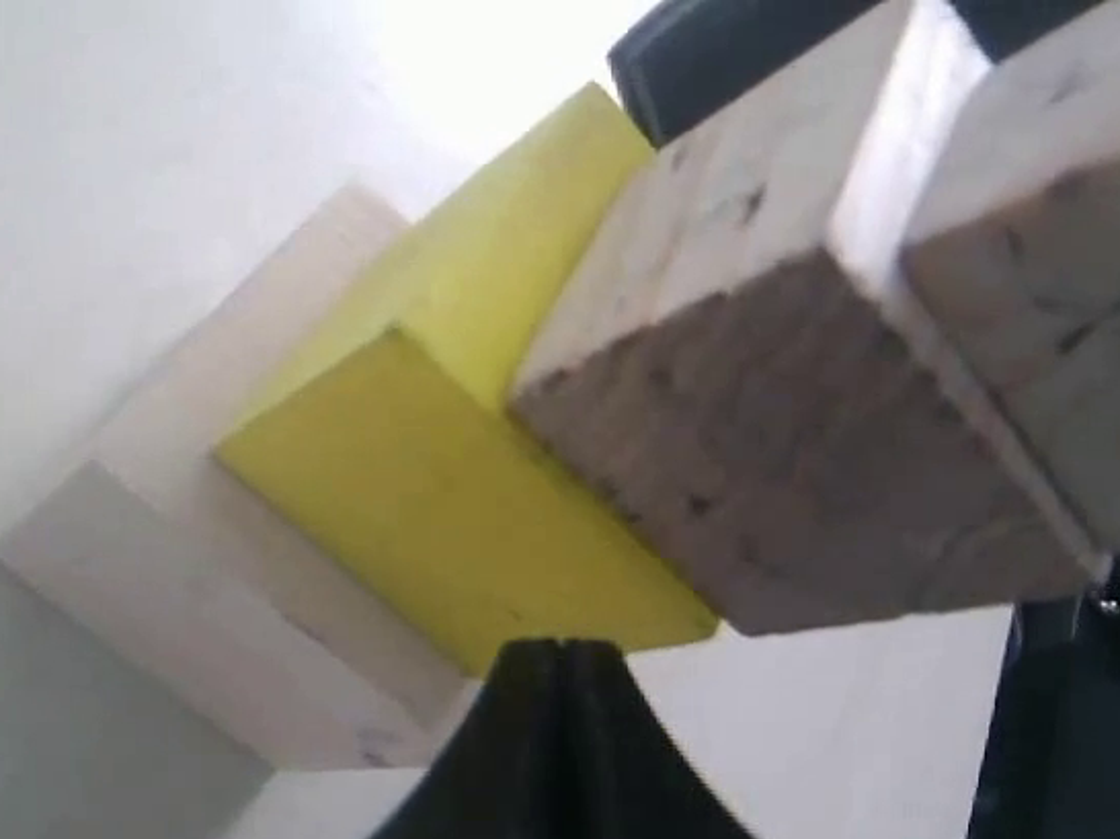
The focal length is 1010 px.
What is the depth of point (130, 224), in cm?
24.3
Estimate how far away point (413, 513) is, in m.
0.149
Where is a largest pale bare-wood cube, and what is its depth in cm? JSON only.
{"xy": [737, 370], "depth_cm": 10.5}
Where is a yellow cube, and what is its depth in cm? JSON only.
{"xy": [378, 440], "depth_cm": 13.9}
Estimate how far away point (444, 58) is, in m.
0.321
